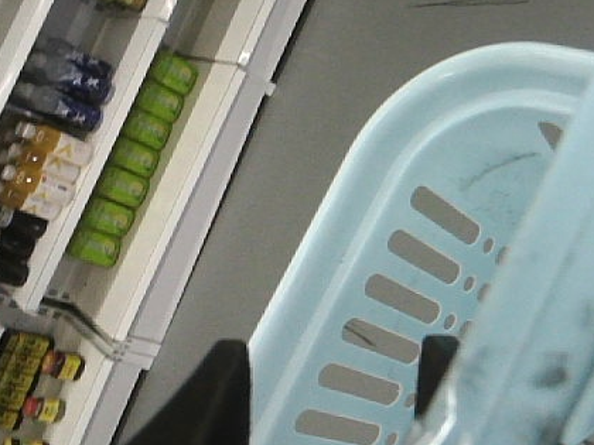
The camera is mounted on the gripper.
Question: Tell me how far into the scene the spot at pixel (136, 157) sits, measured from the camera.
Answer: 213.4 cm

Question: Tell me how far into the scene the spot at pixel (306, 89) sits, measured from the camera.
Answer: 204.9 cm

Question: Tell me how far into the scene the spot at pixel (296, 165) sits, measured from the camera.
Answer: 196.2 cm

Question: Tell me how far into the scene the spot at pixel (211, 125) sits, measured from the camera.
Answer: 206.5 cm

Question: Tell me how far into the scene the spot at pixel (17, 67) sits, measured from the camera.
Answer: 179.4 cm

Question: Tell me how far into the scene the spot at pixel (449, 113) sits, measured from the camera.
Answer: 21.1 cm

